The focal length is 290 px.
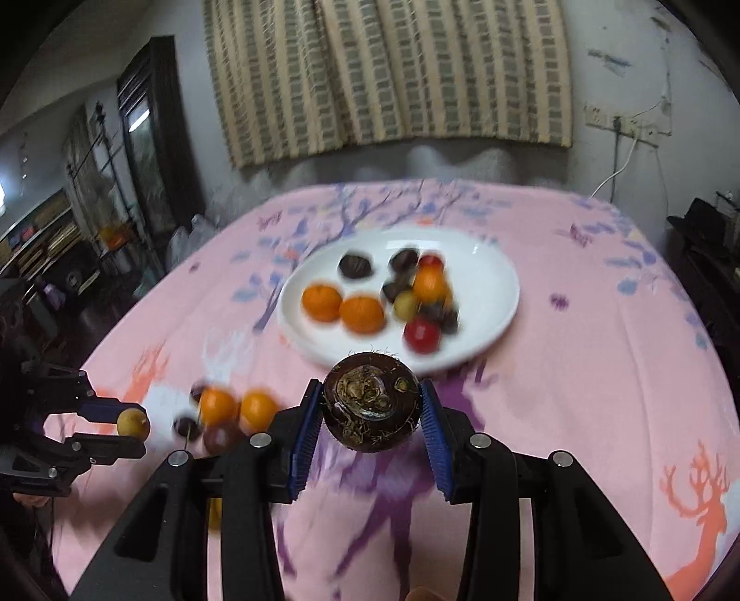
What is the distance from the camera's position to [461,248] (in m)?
0.34

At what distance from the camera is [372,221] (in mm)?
479

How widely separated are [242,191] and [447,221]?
1151 millimetres

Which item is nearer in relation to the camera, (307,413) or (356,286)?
(307,413)

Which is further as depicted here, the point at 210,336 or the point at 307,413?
the point at 210,336

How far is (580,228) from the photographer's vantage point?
38.1 centimetres

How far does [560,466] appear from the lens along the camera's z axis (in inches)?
2.38

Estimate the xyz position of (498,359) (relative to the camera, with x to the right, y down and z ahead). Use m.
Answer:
(0.111, 0.039, 0.230)

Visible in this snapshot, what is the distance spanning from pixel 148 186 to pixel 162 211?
20.7cm

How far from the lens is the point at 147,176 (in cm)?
116.0

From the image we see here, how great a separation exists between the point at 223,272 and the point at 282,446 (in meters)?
0.44

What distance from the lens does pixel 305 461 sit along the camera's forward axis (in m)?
0.08

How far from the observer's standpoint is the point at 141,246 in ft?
5.41

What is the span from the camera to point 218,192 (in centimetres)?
136.1

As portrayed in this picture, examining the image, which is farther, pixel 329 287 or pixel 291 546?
pixel 329 287

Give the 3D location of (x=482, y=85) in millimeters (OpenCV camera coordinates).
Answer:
(361, -752, 656)

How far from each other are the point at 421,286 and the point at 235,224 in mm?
545

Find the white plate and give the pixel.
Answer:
(491, 319)
